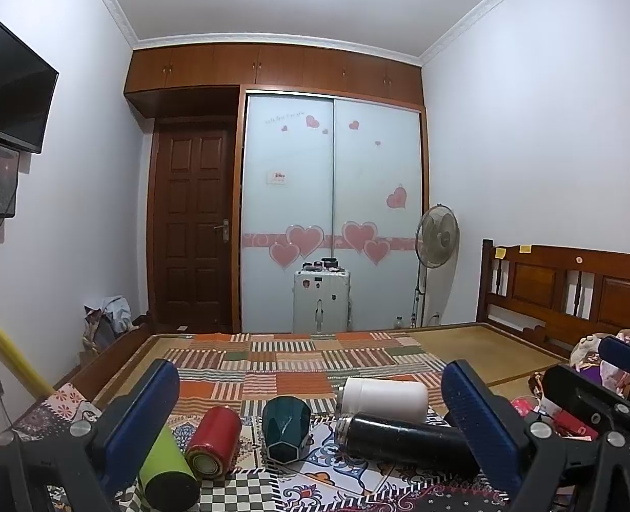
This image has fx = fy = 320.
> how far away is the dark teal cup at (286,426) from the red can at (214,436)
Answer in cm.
about 9.7cm
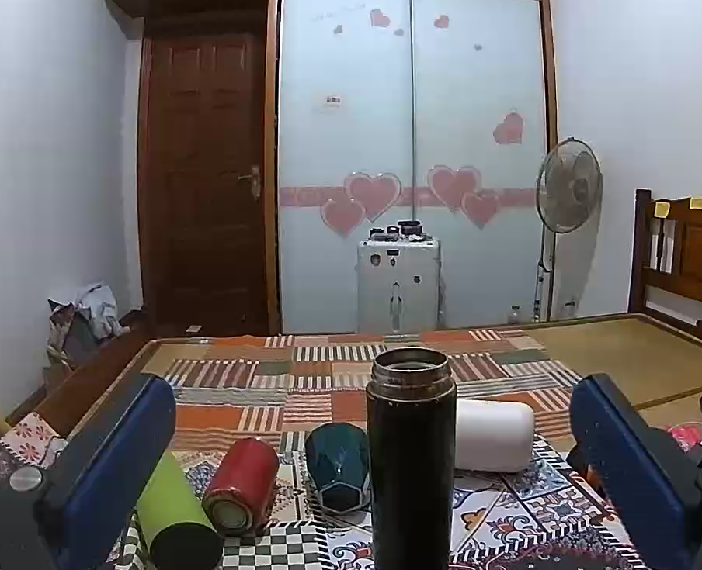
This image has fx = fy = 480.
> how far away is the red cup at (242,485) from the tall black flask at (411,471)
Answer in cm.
about 19.8cm
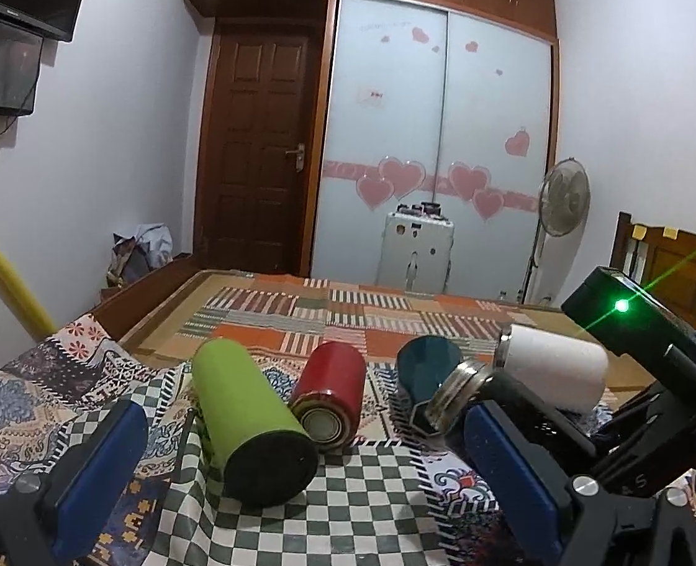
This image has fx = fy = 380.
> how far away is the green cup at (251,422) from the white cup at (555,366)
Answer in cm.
about 32.1cm
